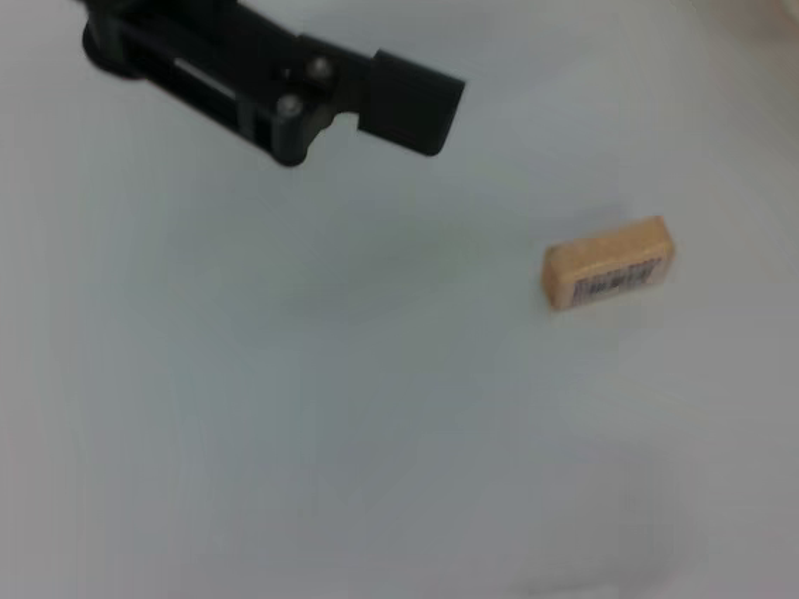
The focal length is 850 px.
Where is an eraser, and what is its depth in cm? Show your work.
Location: (584, 271)
Edge pixels: (543, 282), (673, 245)
Apparent size = √((673 - 543)² + (282 - 245)²) = 135 px
Real size ≈ 3.5 cm
Distance from the camera = focal length × real size / apparent size = 850 × 3.5 / 135 = 22.0 cm
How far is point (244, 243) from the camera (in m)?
0.264
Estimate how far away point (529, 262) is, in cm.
25.1
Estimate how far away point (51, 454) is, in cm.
24.3
